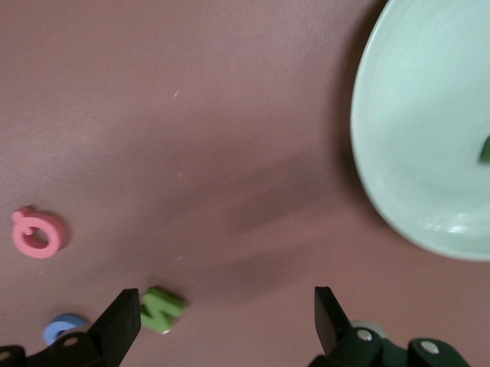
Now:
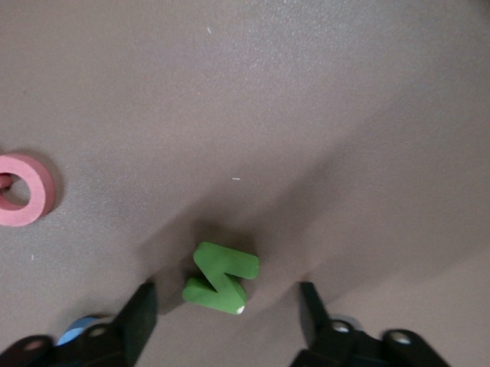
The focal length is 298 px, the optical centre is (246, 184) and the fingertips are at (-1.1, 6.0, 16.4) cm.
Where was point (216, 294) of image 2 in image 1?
[153, 321]
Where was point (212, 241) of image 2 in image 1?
[159, 288]
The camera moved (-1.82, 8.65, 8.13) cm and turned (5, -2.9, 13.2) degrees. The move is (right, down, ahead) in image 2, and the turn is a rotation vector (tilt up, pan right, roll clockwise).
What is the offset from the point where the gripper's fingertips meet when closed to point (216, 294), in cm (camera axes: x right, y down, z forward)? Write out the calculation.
Same point in image 1: (153, 321)
Lens distortion: small
Corrected for the turn = (153, 321) rotated by (-5, 2.9, -13.2) degrees = (203, 369)
Shift in y = 369 − 294 = 75 px
Pixels from centre = 369 − 184 = 185 px
Depth = (focal length × move down − pixels from centre × move ahead) ÷ shift = (298 × 8.65 − 185 × 8.13) ÷ 75 = (2577.7 − 1504.05) ÷ 75 = 1073.65 ÷ 75 = 14.3 cm
Right of the camera = (x − centre x) × depth ÷ focal length = (216 − 246) × 14.3 ÷ 298 = -1.4 cm
Down from the camera = (y − centre y) × depth ÷ focal length = (294 − 184) × 14.3 ÷ 298 = 5.3 cm
From the fingertips = (right, down, depth) − fingertips = (-1.4, 5.3, 14.3) − (-1.1, 6.0, 16.4) = (-0.3, -0.7, -2.1) cm
Would the fingertips close on that exact spot? yes
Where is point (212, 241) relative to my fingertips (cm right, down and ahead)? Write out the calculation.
Same point in image 1: (159, 288)
Lens distortion: small
Corrected for the turn = (159, 288) rotated by (-5, 2.9, -13.2) degrees = (202, 333)
Shift in y = 333 − 241 = 92 px
Pixels from centre = 333 − 184 = 149 px
Depth = (focal length × move down − pixels from centre × move ahead) ÷ shift = (298 × 8.65 − 149 × 8.13) ÷ 92 = (2577.7 − 1211.37) ÷ 92 = 1366.33 ÷ 92 = 14.9 cm
Right of the camera = (x − centre x) × depth ÷ focal length = (212 − 246) × 14.9 ÷ 298 = -1.7 cm
Down from the camera = (y − centre y) × depth ÷ focal length = (241 − 184) × 14.9 ÷ 298 = 2.9 cm
From the fingertips = (right, down, depth) − fingertips = (-1.7, 2.9, 14.9) − (-1.1, 6.0, 16.4) = (-0.6, -3.1, -1.5) cm
Would the fingertips close on that exact spot? no
